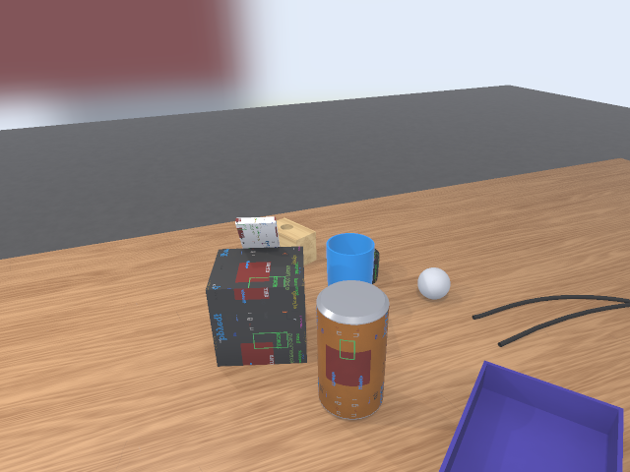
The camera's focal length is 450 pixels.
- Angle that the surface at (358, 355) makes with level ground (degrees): 90
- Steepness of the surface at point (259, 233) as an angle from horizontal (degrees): 56
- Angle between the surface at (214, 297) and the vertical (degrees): 0
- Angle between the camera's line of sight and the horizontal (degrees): 27
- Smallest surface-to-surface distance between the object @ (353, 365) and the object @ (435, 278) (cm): 16.0
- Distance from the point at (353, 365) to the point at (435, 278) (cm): 23.2
